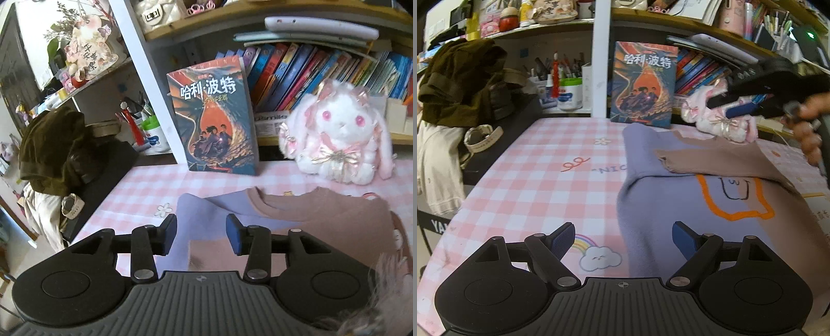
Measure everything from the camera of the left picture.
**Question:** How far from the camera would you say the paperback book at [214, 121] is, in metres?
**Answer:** 0.363 metres

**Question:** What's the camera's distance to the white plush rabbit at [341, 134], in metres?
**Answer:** 0.245 metres

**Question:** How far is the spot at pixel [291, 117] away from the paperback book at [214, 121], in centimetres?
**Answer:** 15.3 centimetres

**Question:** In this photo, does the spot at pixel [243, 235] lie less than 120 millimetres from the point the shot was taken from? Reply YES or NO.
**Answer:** YES

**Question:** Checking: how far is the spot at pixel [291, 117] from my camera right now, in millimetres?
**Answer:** 330 millimetres

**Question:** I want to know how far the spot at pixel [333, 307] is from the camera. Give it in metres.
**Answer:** 0.034 metres

